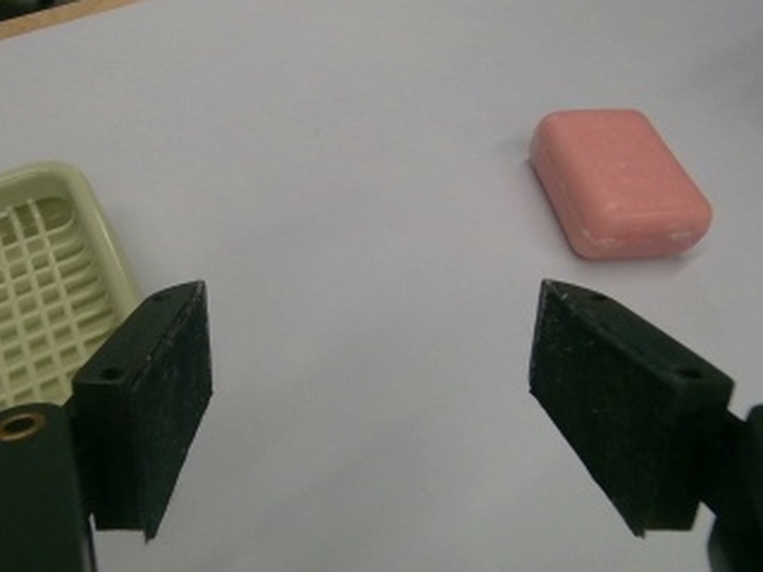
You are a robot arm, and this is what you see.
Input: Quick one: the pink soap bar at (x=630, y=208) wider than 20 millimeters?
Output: Yep
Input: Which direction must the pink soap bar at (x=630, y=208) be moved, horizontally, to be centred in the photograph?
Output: left
